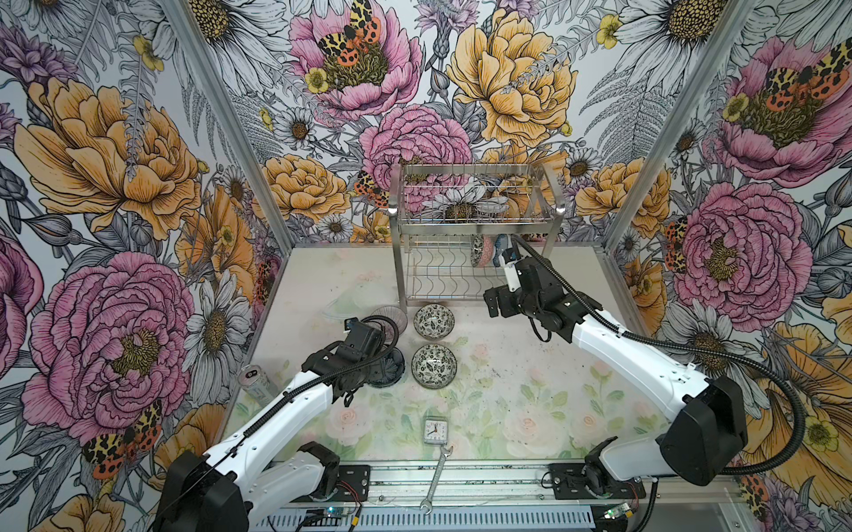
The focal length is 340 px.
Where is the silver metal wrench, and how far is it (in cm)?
(444, 454), 79.0 cm
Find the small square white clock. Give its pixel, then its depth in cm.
(436, 427), 81.4 cm
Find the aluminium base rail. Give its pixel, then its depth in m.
(388, 498), 0.743 m
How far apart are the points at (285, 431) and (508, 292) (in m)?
0.490
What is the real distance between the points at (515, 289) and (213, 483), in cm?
59.3
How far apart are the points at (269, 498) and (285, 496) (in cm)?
5.3
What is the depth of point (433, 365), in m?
0.906
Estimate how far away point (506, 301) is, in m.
0.743
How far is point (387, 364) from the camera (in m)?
0.910
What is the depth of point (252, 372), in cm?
76.8
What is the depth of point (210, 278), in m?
0.835
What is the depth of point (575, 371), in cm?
93.6
